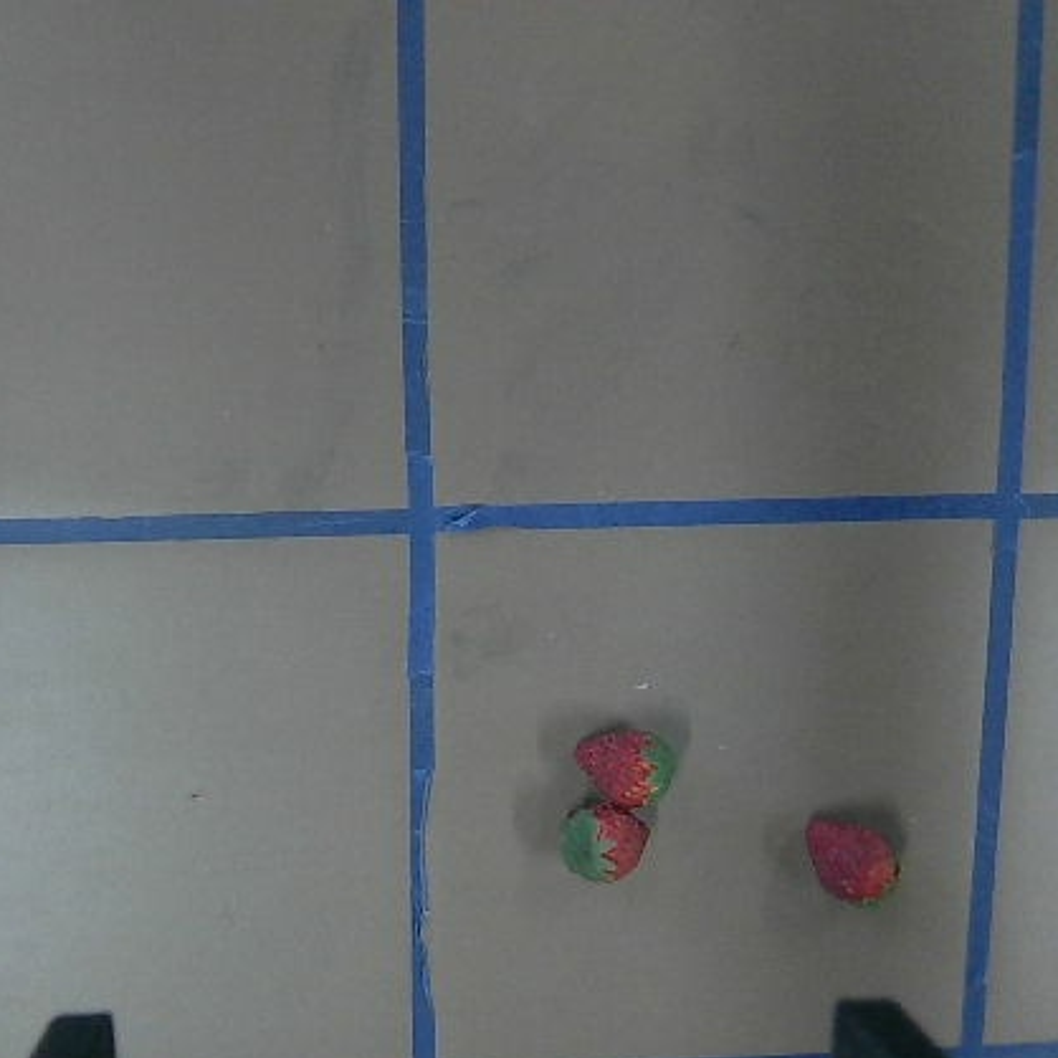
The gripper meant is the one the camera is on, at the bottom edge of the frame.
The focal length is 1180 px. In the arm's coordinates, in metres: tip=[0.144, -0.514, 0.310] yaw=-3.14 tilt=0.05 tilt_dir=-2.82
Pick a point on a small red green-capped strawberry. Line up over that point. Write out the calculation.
Small red green-capped strawberry: pixel (603, 836)
Where the gripper would land: (378, 687)
Offset right in the picture ≈ 0.086 m
Offset up in the picture ≈ -0.057 m
Picture right, in the arm's axes = (cos(yaw), sin(yaw)) = (cos(-3.14), sin(-3.14)) = (-1.000, -0.002)
Picture up, in the arm's axes = (-sin(yaw), cos(yaw)) = (0.002, -1.000)
Move = offset right · picture right + offset up · picture up = 0.086 · (-1.000, -0.002) + (-0.057) · (0.002, -1.000) = (-0.086, 0.057) m
Target = tip + move = (0.144, -0.514) + (-0.086, 0.057) = (0.058, -0.457) m
Length of the move = √((-0.086)² + 0.057²) = 0.103 m
Lined up to begin with (within 0.02 m)? 0.103 ≥ 0.02, so no
